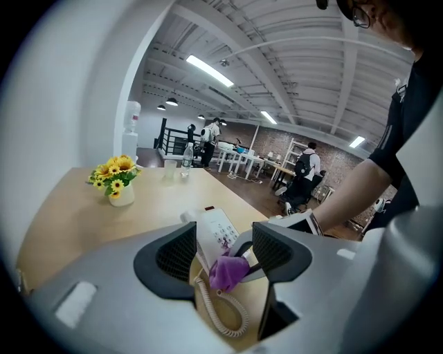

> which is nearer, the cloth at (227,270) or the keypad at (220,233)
the cloth
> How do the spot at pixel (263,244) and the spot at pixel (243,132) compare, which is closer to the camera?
the spot at pixel (263,244)
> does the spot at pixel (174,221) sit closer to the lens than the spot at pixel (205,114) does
yep
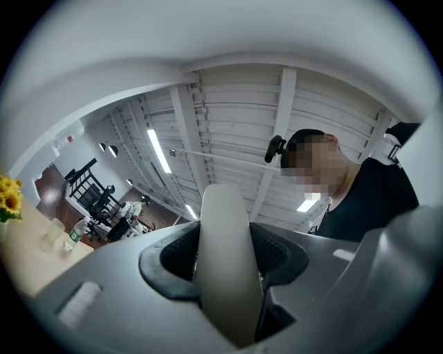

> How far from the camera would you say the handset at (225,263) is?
0.066 m
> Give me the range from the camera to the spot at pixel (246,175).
2.306 m
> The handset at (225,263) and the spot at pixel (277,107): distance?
1.610 m
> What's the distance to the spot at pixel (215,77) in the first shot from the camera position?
1.862 m
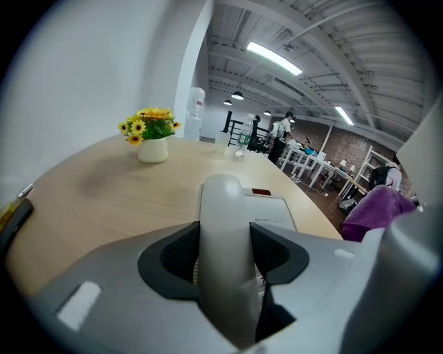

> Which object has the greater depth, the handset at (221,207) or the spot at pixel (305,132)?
the spot at pixel (305,132)
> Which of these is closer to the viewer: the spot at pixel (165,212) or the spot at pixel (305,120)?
the spot at pixel (165,212)
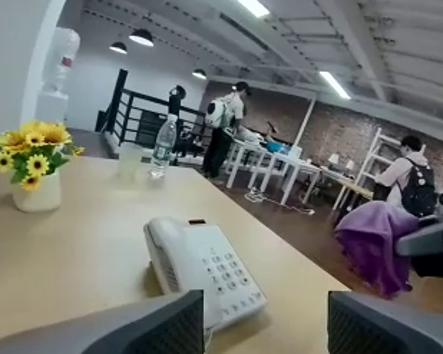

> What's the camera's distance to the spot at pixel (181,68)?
5.891 m
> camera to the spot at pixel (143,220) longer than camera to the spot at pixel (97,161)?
nope
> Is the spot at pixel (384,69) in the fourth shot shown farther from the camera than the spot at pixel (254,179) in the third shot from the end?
yep
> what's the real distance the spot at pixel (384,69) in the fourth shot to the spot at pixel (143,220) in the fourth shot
4.240 m
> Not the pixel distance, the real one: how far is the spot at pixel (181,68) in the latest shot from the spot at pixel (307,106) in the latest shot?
3.639 m
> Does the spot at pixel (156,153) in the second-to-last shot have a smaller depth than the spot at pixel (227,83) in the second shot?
yep
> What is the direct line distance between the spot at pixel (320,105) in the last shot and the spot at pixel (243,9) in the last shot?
2.955 m
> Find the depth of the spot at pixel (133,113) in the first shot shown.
1.099 m
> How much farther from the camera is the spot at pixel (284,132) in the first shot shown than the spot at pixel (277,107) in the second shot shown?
2.973 m
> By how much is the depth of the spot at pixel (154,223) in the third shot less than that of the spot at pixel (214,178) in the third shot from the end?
2.713 m
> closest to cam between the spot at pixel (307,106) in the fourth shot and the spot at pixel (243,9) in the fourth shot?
the spot at pixel (243,9) in the fourth shot
